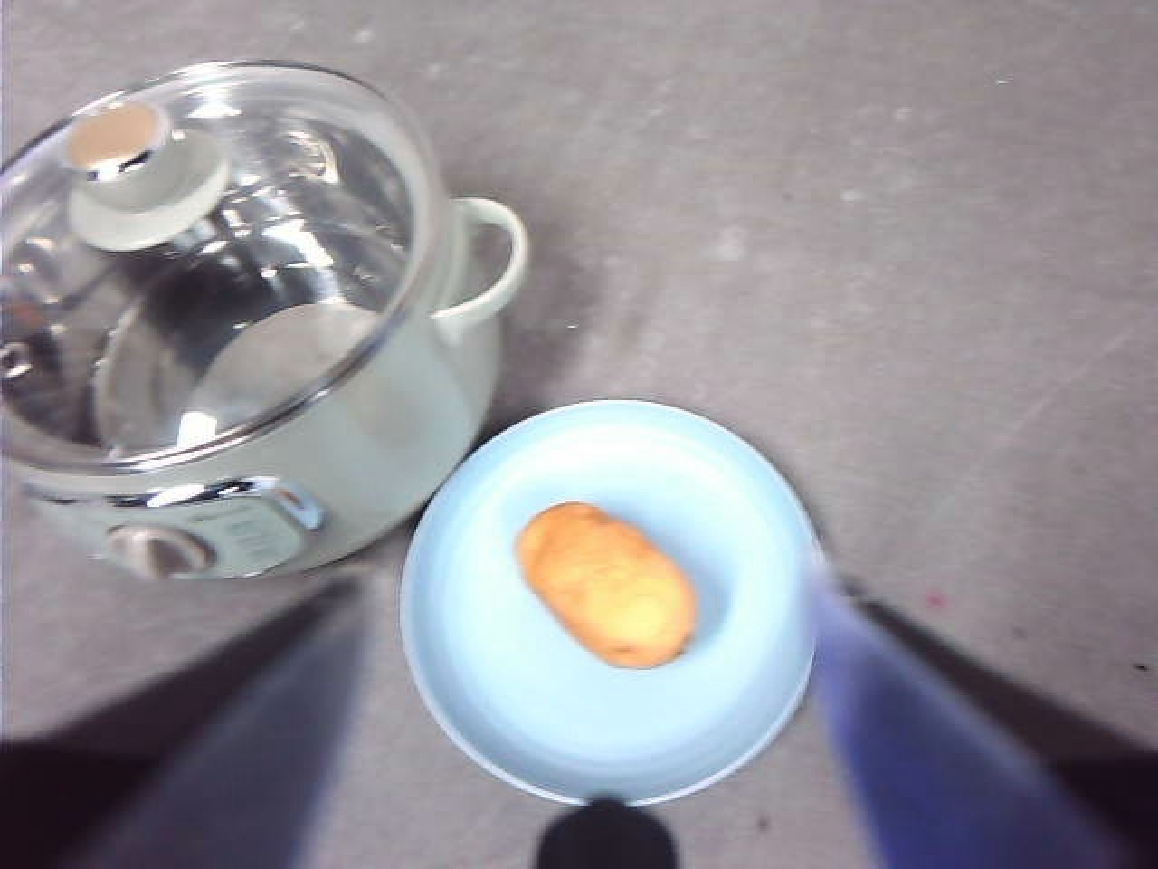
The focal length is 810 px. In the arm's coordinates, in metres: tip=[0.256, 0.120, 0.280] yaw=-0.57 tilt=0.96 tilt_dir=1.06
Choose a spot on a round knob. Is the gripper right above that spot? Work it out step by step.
Round knob: at (154, 551)
Spot straight below the gripper: (632, 831)
Error right in the image ≈ -0.199 m
Error up in the image ≈ 0.095 m
Image right, in the arm's axes = (cos(yaw), sin(yaw)) = (cos(-0.57), sin(-0.57)) = (0.842, -0.540)
Image up, in the arm's axes = (-sin(yaw), cos(yaw)) = (0.540, 0.842)
Move = error right × image right + error up × image up = -0.199 × (0.842, -0.540) + 0.095 × (0.540, 0.842) = (-0.116, 0.187) m
New position = tip + move = (0.256, 0.120) + (-0.116, 0.187) = (0.140, 0.307) m
Distance to move = √((-0.116)² + 0.187²) = 0.220 m
Lined up (within 0.02 m)? 0.220 ≥ 0.02, so no
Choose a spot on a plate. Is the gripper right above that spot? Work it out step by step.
Plate: at (572, 728)
Spot straight below the gripper: (632, 831)
Error right in the image ≈ -0.026 m
Error up in the image ≈ 0.041 m
Image right, in the arm's axes = (cos(yaw), sin(yaw)) = (cos(-0.57), sin(-0.57)) = (0.842, -0.540)
Image up, in the arm's axes = (-sin(yaw), cos(yaw)) = (0.540, 0.842)
Move = error right × image right + error up × image up = -0.026 × (0.842, -0.540) + 0.041 × (0.540, 0.842) = (0.000, 0.049) m
New position = tip + move = (0.256, 0.120) + (0.000, 0.049) = (0.256, 0.169) m
Distance to move = √(0.000² + 0.049²) = 0.049 m
Lined up (within 0.02 m)? 0.049 ≥ 0.02, so no
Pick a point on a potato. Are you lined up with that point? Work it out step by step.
Potato: at (617, 592)
Spot straight below the gripper: (632, 831)
Error right in the image ≈ -0.003 m
Error up in the image ≈ 0.083 m
Image right, in the arm's axes = (cos(yaw), sin(yaw)) = (cos(-0.57), sin(-0.57)) = (0.842, -0.540)
Image up, in the arm's axes = (-sin(yaw), cos(yaw)) = (0.540, 0.842)
Move = error right × image right + error up × image up = -0.003 × (0.842, -0.540) + 0.083 × (0.540, 0.842) = (0.042, 0.072) m
New position = tip + move = (0.256, 0.120) + (0.042, 0.072) = (0.298, 0.192) m
Distance to move = √(0.042² + 0.072²) = 0.083 m
Lined up (within 0.02 m)? 0.083 ≥ 0.02, so no
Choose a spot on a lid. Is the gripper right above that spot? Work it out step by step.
Lid: at (174, 303)
Spot straight below the gripper: (632, 831)
Error right in the image ≈ -0.255 m
Error up in the image ≈ 0.264 m
Image right, in the arm's axes = (cos(yaw), sin(yaw)) = (cos(-0.57), sin(-0.57)) = (0.842, -0.540)
Image up, in the arm's axes = (-sin(yaw), cos(yaw)) = (0.540, 0.842)
Move = error right × image right + error up × image up = -0.255 × (0.842, -0.540) + 0.264 × (0.540, 0.842) = (-0.072, 0.360) m
New position = tip + move = (0.256, 0.120) + (-0.072, 0.360) = (0.184, 0.480) m
Distance to move = √((-0.072)² + 0.360²) = 0.367 m
Lined up (within 0.02 m)? 0.367 ≥ 0.02, so no
